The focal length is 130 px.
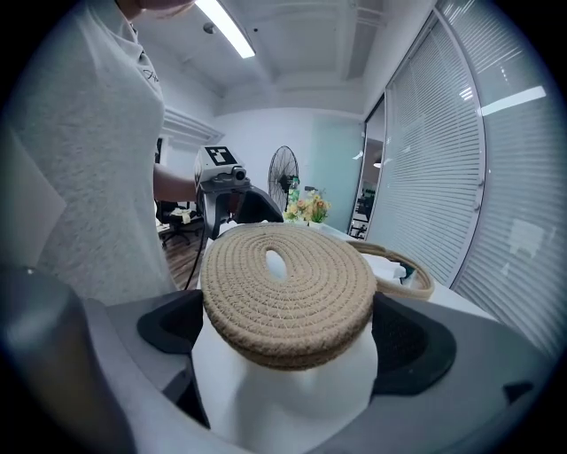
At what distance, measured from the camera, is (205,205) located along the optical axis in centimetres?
18.9

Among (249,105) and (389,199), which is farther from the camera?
(249,105)

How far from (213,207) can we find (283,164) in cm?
140.4

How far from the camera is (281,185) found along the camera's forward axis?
1.496m

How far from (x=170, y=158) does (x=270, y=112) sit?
2067 millimetres

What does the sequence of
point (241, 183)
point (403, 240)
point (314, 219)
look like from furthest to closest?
1. point (403, 240)
2. point (314, 219)
3. point (241, 183)

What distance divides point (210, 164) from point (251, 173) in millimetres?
2533

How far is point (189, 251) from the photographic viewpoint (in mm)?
1712

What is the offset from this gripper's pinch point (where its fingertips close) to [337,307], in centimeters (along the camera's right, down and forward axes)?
(4.0, -0.3, -3.3)

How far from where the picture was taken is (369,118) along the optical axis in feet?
5.125

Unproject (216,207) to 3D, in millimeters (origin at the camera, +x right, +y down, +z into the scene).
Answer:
(-107, -31, 196)

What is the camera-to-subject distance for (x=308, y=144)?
2.080 metres

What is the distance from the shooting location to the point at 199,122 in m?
1.721

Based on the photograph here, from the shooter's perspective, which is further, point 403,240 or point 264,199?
point 403,240

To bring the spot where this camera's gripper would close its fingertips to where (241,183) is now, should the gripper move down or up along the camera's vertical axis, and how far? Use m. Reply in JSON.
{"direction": "up", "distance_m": 0.141}

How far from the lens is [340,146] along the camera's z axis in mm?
1957

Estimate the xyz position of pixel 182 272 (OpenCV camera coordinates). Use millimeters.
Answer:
(-1196, 522, 1296)

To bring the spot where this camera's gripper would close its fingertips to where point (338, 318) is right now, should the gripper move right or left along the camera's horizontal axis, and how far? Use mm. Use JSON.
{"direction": "right", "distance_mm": 39}

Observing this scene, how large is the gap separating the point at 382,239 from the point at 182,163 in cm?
342.3

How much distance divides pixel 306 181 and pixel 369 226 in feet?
4.401

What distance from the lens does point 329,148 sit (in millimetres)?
2013

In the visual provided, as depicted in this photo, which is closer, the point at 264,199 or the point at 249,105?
the point at 264,199

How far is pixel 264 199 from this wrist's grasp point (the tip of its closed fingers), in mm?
196

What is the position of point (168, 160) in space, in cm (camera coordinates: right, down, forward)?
(-212.9, -124.6, 184.6)

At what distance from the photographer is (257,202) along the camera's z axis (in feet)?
0.912

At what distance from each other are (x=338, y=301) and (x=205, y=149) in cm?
29.7

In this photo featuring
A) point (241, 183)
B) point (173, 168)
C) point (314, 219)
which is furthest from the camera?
point (173, 168)
